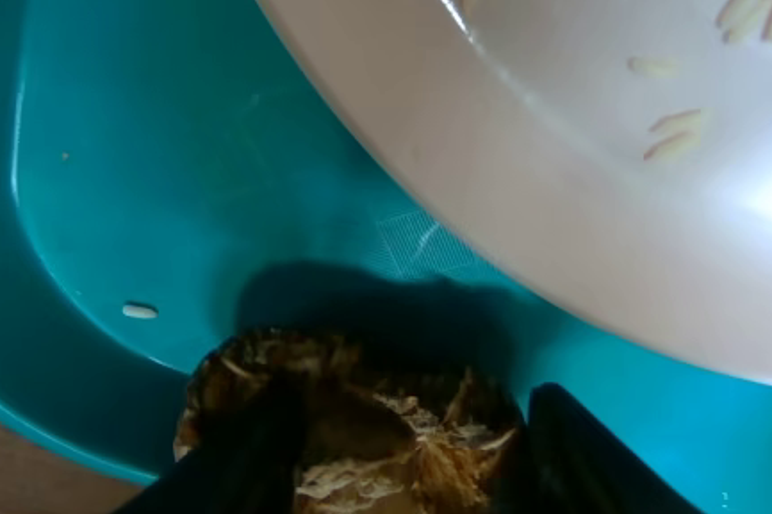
Which vertical edge of the picture, left or right, is furthest from the plate at (739, 254)?
left
Which side of the frame, right or left, holds the teal tray at (104, 154)?
left
